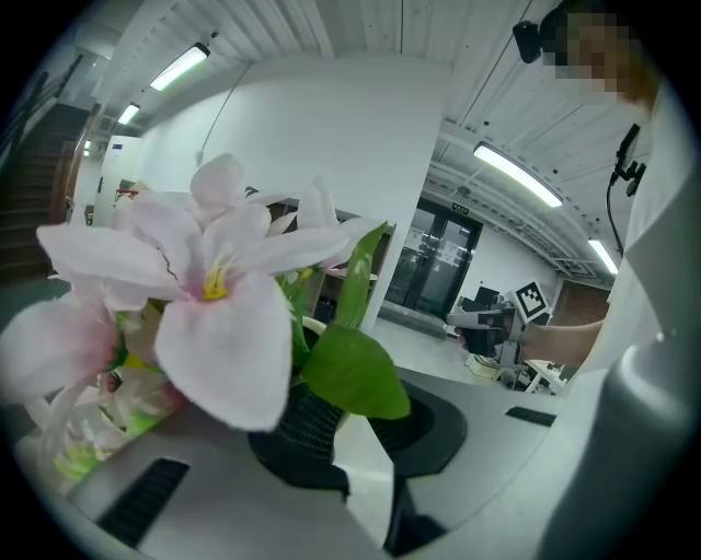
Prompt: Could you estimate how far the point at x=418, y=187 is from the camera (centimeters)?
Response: ~82.8cm

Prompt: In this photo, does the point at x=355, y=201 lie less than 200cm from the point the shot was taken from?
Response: yes

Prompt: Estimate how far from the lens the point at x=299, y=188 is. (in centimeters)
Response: ~93.2cm

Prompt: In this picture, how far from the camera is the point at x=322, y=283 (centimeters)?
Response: ~85.1cm

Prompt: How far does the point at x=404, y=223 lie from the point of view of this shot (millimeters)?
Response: ~869mm

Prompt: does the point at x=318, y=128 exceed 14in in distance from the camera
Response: yes

